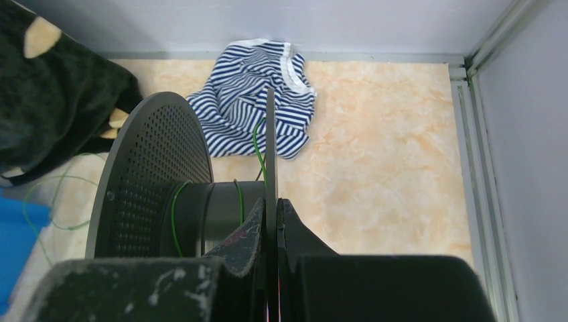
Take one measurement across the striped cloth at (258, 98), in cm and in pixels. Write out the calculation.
True span ~ 22.0 cm
Edges: (189, 96), (314, 100)
Span in the image = sqrt((314 - 189)**2 + (100 - 96)**2) = 125 px
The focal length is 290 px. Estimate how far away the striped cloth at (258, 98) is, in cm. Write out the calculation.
Depth = focal length * true span / span in the image = 290 * 22.0 / 125 = 51.0 cm
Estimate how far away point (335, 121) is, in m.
0.518
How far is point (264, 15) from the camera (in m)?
0.518
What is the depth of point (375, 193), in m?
0.473
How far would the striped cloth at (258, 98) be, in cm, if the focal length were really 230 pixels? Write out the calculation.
Depth = focal length * true span / span in the image = 230 * 22.0 / 125 = 40.5 cm
